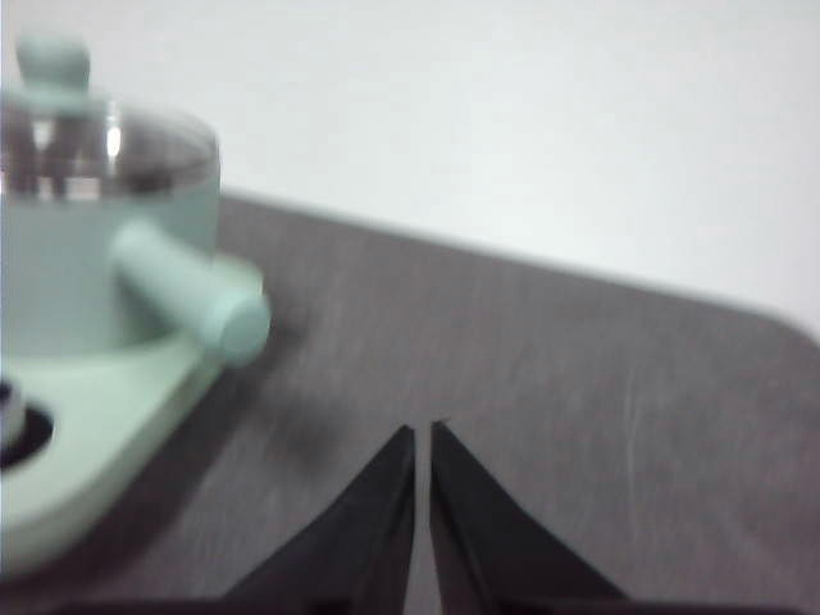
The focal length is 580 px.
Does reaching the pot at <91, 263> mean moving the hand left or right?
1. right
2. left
2. left

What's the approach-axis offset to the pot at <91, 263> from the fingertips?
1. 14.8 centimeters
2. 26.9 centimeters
1. 14.8 centimeters

